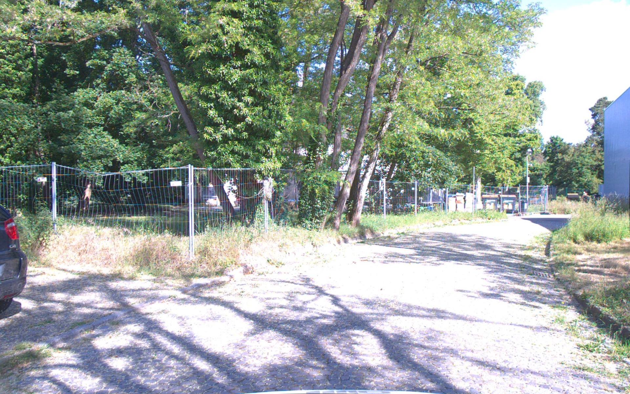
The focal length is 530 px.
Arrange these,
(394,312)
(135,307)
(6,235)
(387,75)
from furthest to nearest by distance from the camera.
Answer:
(387,75) > (135,307) > (394,312) > (6,235)

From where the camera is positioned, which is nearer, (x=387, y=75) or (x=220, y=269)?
(x=220, y=269)

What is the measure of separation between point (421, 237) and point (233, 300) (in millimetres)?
11635

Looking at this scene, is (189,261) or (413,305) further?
(189,261)

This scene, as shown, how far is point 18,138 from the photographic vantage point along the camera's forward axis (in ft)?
92.1

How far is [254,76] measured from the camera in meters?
12.6

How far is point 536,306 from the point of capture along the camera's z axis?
769 cm

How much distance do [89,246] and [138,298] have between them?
400cm

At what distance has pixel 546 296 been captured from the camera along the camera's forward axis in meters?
8.43

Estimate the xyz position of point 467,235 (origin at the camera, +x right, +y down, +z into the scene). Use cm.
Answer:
(534, 144, 1919)

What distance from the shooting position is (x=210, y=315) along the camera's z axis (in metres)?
6.69

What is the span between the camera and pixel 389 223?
2195cm

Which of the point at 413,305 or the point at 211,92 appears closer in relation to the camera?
the point at 413,305

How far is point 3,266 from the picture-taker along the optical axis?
19.2 feet

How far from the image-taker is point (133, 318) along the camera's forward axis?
6806mm

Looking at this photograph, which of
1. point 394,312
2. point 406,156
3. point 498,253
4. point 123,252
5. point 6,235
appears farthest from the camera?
point 406,156

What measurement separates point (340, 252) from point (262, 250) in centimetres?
270

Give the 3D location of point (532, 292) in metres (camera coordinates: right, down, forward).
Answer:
(3.49, 1.54, 8.71)

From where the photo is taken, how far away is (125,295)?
26.8 feet

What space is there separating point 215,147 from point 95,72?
19.8m

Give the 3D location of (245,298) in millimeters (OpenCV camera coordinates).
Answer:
(-1102, 1478, 7839)

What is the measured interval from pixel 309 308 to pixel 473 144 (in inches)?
1557

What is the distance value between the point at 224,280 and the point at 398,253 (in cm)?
537
